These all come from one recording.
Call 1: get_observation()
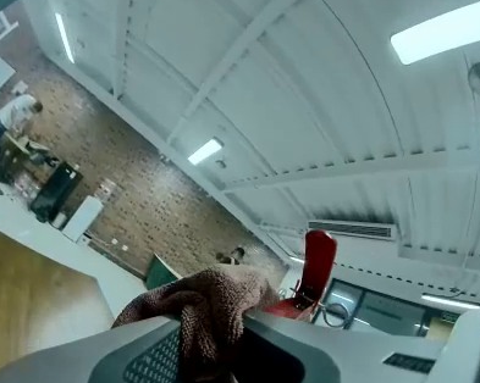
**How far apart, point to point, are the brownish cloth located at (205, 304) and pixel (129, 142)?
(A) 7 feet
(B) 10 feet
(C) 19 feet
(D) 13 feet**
D

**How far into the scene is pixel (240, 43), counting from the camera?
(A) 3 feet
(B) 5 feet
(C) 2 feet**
B

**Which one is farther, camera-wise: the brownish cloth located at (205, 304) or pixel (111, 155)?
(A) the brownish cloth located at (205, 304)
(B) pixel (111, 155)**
B

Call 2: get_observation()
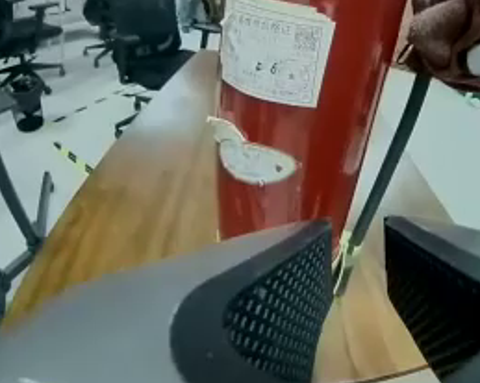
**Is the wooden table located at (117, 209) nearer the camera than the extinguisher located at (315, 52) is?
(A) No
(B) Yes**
A

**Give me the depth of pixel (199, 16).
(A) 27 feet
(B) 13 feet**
B

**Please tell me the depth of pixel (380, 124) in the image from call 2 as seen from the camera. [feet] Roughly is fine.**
2 feet.

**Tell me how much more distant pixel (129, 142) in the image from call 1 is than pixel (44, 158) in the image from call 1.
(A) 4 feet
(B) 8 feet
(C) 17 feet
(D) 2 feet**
A

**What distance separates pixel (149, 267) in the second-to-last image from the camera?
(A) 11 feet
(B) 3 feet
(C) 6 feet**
A

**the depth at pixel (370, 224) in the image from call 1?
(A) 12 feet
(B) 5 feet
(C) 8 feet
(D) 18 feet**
C

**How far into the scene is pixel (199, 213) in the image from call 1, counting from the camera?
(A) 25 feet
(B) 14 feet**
B

